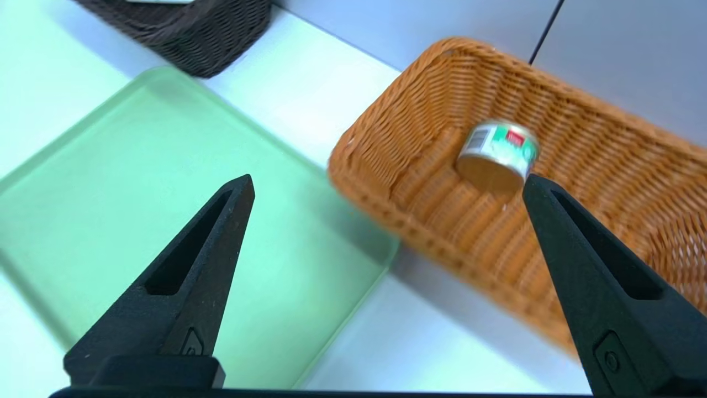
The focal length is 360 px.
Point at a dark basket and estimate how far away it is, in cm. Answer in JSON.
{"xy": [202, 32], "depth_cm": 38.1}
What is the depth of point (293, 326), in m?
0.32
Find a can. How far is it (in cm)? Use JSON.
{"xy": [499, 153], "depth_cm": 31.0}
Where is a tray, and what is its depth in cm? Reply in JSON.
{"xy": [101, 198], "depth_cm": 37.8}
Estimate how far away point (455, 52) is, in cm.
33.2
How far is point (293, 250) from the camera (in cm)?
34.5
